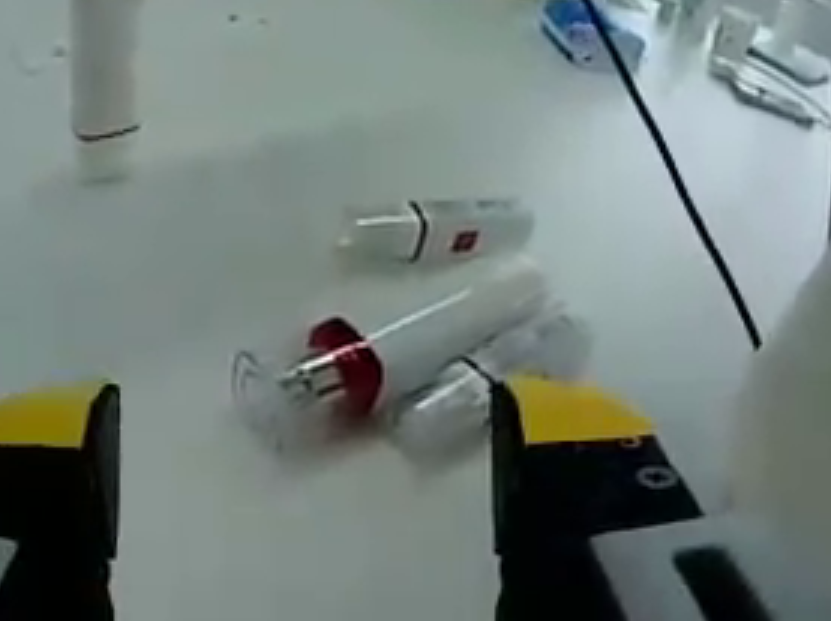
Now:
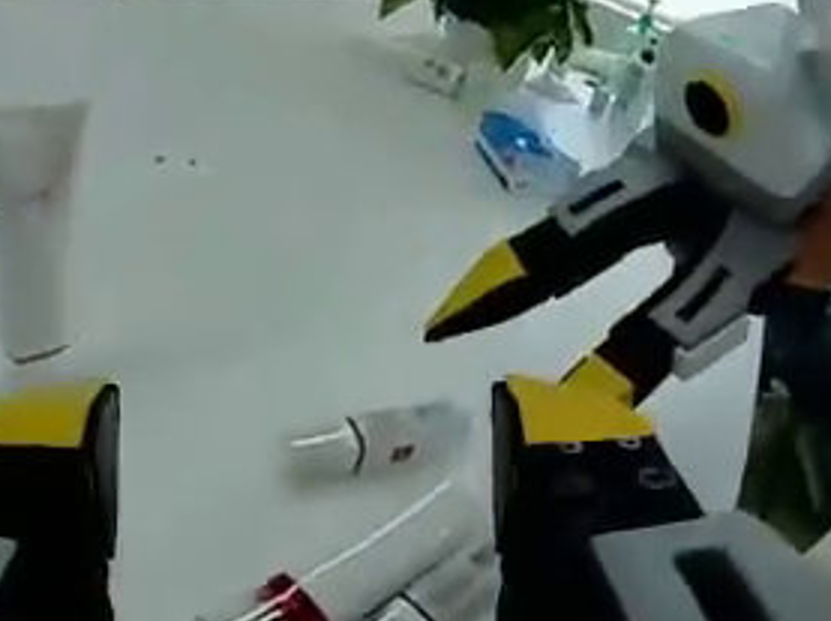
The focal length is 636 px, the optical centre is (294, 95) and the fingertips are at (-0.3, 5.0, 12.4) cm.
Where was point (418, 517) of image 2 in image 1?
[482, 292]
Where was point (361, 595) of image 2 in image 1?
[421, 354]
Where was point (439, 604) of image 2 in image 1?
[504, 370]
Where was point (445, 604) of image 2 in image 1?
[510, 370]
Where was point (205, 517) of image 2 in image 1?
[256, 289]
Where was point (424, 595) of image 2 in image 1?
[488, 361]
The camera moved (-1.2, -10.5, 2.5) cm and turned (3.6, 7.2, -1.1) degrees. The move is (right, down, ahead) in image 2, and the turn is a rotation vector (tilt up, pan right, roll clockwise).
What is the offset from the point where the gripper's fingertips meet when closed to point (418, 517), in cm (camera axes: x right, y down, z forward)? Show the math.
In image 1: (482, 292)
Lens distortion: too large to triangulate
Depth by eye ~ 28.2 cm
Right of the camera ~ 6.6 cm
Down from the camera ~ 22.6 cm
Offset = (right, down, depth) - fingertips = (6.6, 22.6, 28.2) - (-0.3, 5.0, 12.4) = (6.9, 17.6, 15.8) cm
Between the fingers? no
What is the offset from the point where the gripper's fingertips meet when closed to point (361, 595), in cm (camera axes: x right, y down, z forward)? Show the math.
In image 1: (421, 354)
Lens distortion: too large to triangulate
Depth by eye ~ 22.8 cm
Right of the camera ~ 3.1 cm
Down from the camera ~ 23.4 cm
Offset = (right, down, depth) - fingertips = (3.1, 23.4, 22.8) - (-0.3, 5.0, 12.4) = (3.4, 18.4, 10.4) cm
Between the fingers? no
